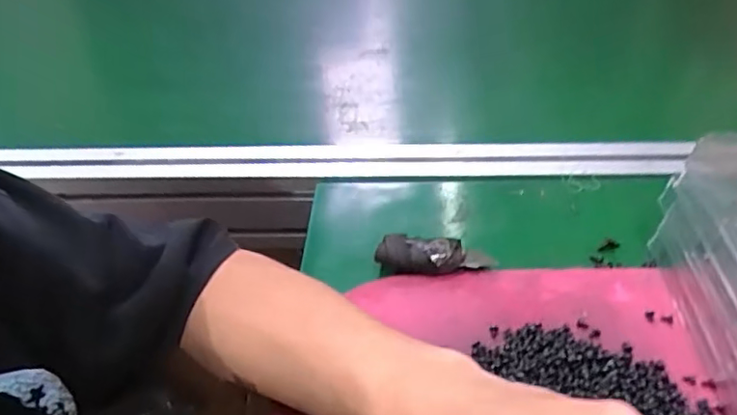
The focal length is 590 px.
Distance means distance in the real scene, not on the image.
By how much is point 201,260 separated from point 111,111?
4.738 feet

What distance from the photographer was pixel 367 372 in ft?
0.747

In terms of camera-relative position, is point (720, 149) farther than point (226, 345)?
Yes

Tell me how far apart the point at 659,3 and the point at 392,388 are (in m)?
1.044

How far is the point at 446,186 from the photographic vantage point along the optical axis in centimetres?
43.9

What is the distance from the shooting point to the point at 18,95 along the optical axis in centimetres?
165.8

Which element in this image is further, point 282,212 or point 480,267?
point 282,212

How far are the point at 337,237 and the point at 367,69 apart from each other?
0.204 metres

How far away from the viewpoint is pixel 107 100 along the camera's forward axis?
5.264 ft

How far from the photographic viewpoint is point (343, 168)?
1.538 feet

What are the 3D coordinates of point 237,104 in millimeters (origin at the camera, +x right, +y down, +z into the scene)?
(-309, -243, 1401)

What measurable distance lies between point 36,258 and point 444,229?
0.247m

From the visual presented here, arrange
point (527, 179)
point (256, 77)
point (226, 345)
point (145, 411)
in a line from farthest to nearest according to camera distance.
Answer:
point (256, 77), point (145, 411), point (527, 179), point (226, 345)

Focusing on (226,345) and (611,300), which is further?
(611,300)

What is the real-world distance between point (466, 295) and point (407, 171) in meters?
0.133

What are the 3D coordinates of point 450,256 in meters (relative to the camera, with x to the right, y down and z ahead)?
(0.050, 0.030, 0.360)

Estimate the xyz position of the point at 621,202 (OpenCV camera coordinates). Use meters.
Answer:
(0.174, -0.004, 0.407)

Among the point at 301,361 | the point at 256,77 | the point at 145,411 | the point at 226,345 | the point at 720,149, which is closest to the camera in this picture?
the point at 301,361

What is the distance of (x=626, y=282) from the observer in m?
0.352

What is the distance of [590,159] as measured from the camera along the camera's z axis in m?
0.461

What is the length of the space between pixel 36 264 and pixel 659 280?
334 mm

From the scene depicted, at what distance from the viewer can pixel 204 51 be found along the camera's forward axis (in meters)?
1.358

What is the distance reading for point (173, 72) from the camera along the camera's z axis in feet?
4.798
